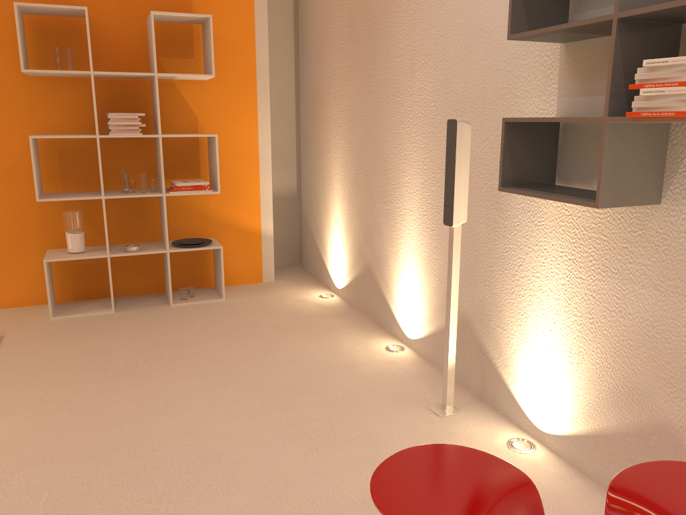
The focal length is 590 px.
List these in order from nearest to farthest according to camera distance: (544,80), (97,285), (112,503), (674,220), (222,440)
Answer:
1. (674,220)
2. (112,503)
3. (544,80)
4. (222,440)
5. (97,285)

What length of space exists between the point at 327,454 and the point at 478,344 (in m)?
0.92

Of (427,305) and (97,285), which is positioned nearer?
(427,305)

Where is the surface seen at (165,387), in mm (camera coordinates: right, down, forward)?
(-895, 656, 2989)

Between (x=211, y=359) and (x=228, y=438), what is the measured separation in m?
0.89

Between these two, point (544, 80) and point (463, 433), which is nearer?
point (544, 80)

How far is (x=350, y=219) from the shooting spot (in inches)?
166

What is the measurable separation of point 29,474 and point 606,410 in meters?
2.16

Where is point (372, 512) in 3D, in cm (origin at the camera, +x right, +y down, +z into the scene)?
(10, 87, 204)

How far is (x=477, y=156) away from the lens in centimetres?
272

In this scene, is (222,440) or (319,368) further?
(319,368)

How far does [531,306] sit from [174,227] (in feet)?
9.82

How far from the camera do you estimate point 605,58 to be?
2.00m

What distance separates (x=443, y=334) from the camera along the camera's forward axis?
314 centimetres

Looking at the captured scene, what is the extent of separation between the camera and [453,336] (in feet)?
8.76

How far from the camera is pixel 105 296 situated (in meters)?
4.49

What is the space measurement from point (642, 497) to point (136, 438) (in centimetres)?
194

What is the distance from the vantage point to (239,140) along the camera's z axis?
15.2ft

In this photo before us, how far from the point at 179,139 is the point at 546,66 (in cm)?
297

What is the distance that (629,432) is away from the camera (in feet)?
6.69

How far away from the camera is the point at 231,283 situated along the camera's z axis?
484cm

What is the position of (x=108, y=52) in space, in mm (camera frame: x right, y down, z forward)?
(-1642, -1431, 4155)

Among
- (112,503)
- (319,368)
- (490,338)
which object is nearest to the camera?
(112,503)
